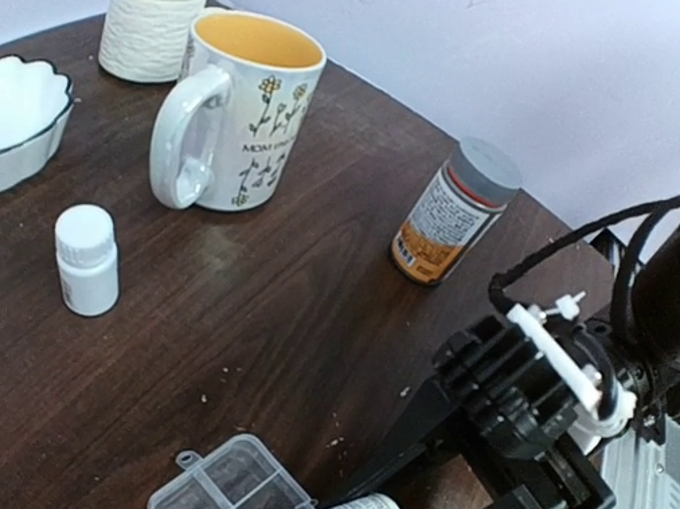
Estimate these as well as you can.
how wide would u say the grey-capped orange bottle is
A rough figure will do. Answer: 0.05 meters
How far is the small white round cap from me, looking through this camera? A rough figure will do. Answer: 0.20 meters
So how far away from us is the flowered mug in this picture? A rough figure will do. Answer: 0.25 meters
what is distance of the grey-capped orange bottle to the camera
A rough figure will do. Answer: 0.27 meters
